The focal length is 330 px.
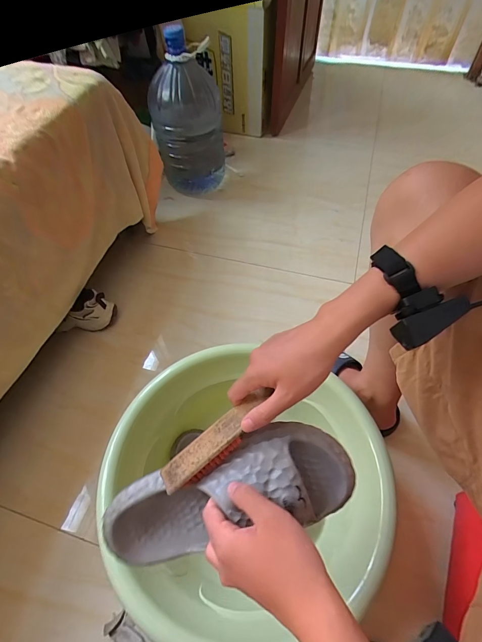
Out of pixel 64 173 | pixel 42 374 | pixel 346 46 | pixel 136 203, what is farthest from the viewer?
pixel 346 46

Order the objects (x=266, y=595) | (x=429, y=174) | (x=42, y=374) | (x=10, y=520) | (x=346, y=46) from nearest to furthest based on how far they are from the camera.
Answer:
(x=266, y=595)
(x=429, y=174)
(x=10, y=520)
(x=42, y=374)
(x=346, y=46)

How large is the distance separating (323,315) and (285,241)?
825mm

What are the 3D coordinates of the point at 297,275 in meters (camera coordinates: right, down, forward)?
(0.180, -0.145, 1.046)

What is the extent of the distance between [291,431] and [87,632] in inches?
22.12

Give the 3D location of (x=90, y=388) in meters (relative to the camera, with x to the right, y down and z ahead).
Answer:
(-0.372, 0.167, 0.817)

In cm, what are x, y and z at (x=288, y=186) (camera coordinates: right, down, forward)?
(18.8, -52.7, 129.9)

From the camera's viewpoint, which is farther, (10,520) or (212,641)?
(10,520)

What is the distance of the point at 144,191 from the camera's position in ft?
3.377

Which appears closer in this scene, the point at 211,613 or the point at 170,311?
the point at 211,613

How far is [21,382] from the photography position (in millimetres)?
831

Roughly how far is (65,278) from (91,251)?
0.124m

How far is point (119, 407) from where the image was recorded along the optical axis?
784 millimetres

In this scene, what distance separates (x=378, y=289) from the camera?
0.335m

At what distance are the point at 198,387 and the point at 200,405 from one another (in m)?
0.083

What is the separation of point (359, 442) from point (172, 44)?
1.091 meters

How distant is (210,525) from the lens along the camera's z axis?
30.6 cm

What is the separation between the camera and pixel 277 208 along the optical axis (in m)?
1.231

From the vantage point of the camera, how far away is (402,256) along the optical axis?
341 millimetres

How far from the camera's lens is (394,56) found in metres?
2.029

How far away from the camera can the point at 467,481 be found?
404 millimetres

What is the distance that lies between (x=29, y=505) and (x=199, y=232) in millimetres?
896
